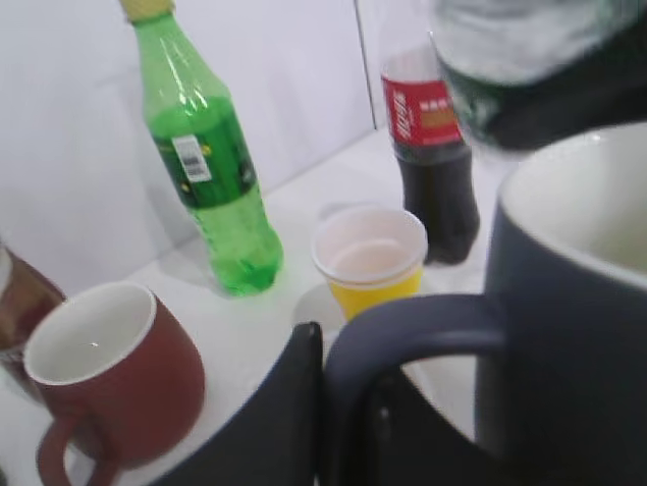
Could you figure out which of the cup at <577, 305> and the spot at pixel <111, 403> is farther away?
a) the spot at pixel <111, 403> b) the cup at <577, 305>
a)
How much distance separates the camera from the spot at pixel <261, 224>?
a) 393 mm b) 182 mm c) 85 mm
a)
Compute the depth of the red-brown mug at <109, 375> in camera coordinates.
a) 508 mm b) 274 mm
b)
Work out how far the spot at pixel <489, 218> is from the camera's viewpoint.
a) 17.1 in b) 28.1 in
a)
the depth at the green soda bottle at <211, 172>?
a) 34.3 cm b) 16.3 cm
a)
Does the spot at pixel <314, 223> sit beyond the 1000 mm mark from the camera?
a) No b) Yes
a)
